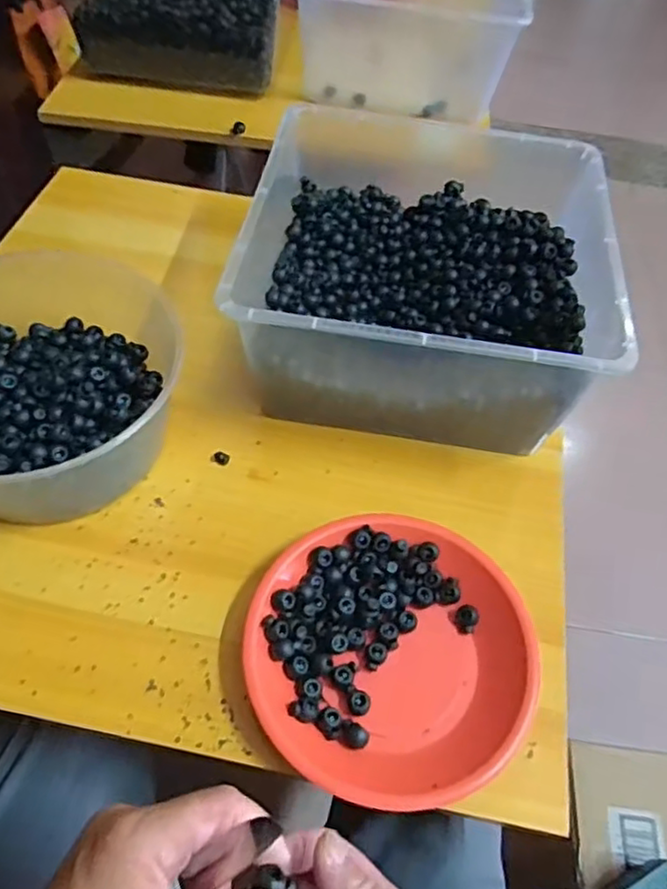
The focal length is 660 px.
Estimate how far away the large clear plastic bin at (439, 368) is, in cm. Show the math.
Endpoints: (216, 294), (628, 294)
True size ≈ 36.9 cm
Size in the image = 628 - 216 = 412 px
Depth = focal length * true size / size in the image = 660 * 36.9 / 412 = 59.1 cm
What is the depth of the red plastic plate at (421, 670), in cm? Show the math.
Endpoints: (242, 663), (541, 663)
True size ≈ 21.1 cm
Size in the image = 541 - 242 = 299 px
Depth = focal length * true size / size in the image = 660 * 21.1 / 299 = 46.6 cm
